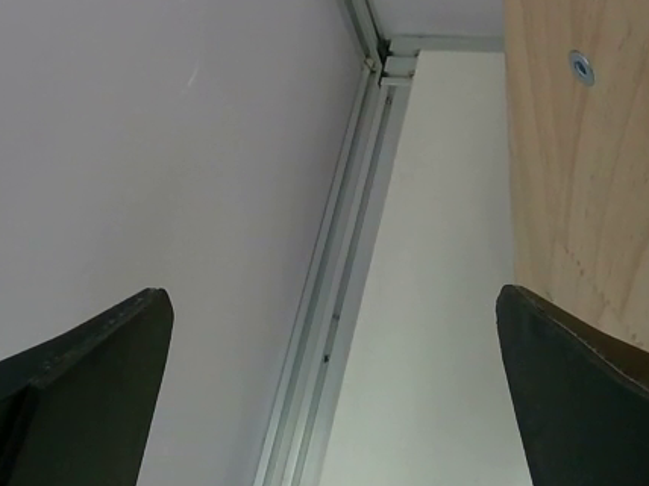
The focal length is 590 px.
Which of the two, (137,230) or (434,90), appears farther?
(434,90)

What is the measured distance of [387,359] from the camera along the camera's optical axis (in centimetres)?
56.4

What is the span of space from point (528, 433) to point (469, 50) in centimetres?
60.4

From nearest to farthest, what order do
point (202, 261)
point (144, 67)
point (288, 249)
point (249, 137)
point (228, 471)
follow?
point (144, 67) → point (202, 261) → point (249, 137) → point (228, 471) → point (288, 249)

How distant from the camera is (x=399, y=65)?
695mm

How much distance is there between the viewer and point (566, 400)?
0.342 feet

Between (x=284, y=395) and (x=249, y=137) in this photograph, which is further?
(x=284, y=395)

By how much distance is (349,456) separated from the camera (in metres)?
0.543

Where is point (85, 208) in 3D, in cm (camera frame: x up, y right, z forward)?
(2.1, -14.0, 34.6)

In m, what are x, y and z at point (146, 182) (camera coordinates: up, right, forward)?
(0.040, -0.118, 0.393)

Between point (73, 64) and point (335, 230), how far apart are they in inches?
14.65

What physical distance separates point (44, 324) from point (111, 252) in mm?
62

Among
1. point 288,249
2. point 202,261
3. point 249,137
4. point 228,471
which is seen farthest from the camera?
point 288,249

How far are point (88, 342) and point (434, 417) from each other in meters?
0.471

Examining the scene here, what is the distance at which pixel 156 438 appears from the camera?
446mm

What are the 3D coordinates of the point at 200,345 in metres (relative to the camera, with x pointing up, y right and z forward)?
(-0.084, -0.101, 0.485)

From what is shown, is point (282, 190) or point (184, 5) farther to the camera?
point (282, 190)

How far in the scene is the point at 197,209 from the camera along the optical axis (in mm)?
454

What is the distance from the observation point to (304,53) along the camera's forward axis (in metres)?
0.579

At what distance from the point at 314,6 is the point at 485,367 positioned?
1.264ft

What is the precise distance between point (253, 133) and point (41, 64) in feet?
0.752

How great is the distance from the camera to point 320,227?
0.662 m

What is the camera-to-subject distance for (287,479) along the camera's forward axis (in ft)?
1.882
